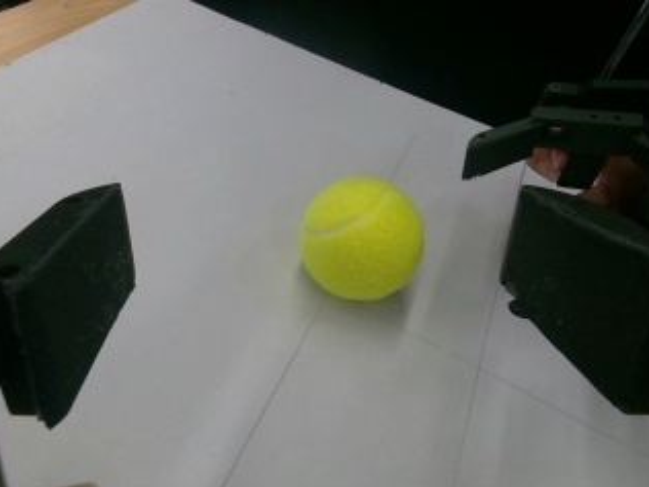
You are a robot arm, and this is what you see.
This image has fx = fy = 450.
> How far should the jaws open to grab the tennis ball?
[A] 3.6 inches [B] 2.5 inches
B
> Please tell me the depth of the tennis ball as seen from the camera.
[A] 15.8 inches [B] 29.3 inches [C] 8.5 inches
C
